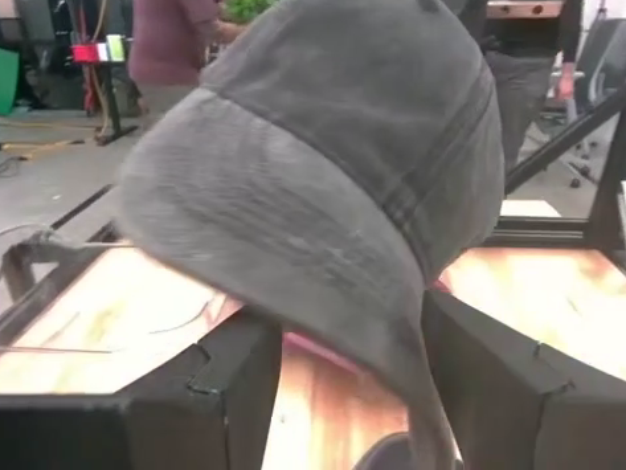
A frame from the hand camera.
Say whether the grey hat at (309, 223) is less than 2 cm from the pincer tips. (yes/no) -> No.
